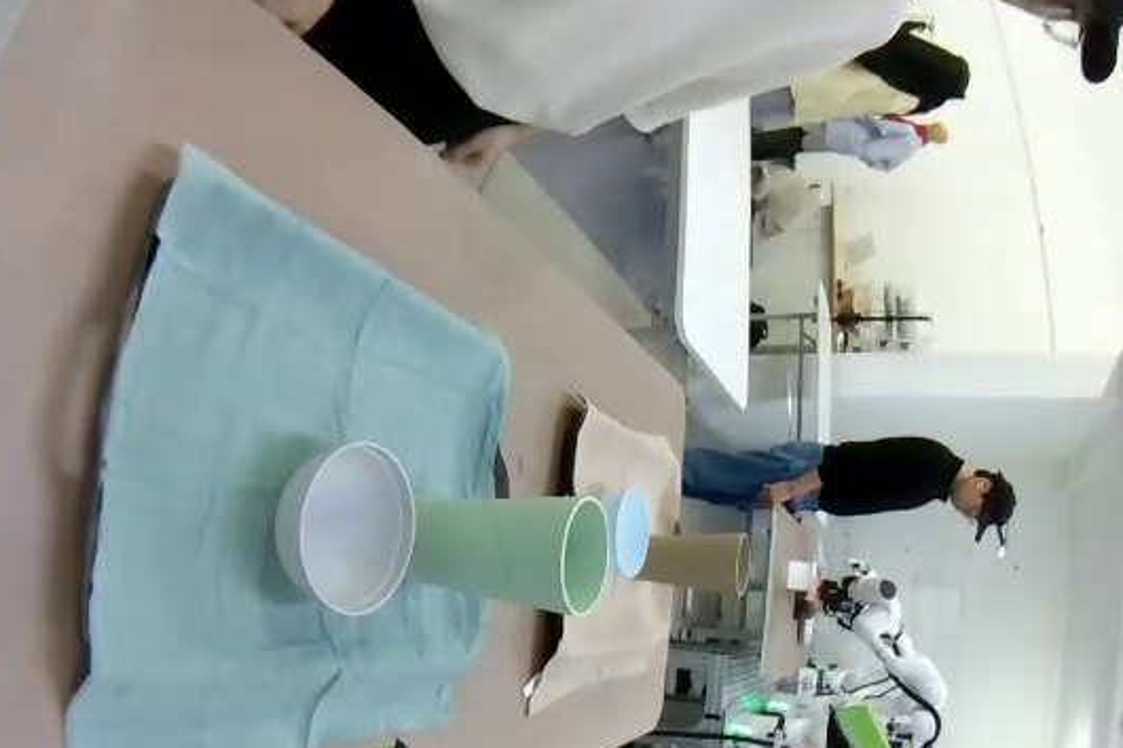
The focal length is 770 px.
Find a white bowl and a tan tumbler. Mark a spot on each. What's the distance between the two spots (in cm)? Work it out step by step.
White bowl: at (345, 506), depth ≈ 55.3 cm
Tan tumbler: at (694, 563), depth ≈ 104.4 cm
Offset in the image plane ≈ 35.4 cm
Depth offset = 104.4 - 55.3 = 49.1 cm
Distance = √(offset in the image plane² + depth offset²) = √(35.4² + 49.1²) = 60.5 cm
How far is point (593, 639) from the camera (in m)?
1.06
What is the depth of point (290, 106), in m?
0.52
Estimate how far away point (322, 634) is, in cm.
58.4
